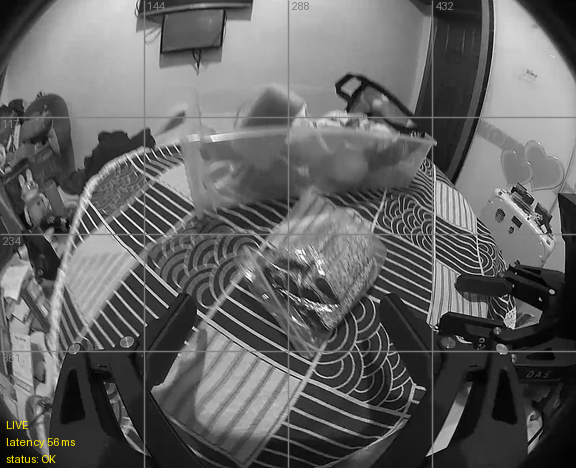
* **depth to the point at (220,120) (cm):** 26.3
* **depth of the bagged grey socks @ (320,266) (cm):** 13.6
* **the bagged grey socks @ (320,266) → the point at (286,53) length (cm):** 165.0
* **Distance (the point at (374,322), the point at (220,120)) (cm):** 29.3
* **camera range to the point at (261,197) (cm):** 19.3
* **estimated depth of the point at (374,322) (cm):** 14.1
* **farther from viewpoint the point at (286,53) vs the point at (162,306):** point at (286,53)
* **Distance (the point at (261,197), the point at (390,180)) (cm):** 14.6
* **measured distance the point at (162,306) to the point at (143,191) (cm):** 13.2
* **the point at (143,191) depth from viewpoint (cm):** 19.5
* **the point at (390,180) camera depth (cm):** 22.8
